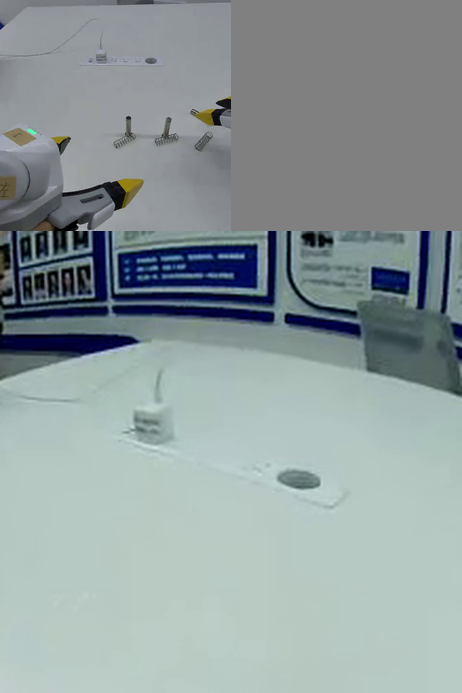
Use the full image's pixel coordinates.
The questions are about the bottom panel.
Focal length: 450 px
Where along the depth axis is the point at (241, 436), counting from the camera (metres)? That's 0.509 metres.
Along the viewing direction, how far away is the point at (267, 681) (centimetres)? Maybe 19.9 centimetres.
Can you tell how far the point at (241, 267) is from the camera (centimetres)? Approximately 223.2 centimetres.
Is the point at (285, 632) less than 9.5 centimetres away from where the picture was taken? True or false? false
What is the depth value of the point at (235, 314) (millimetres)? Around 2369 millimetres.
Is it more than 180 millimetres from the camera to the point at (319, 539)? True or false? true
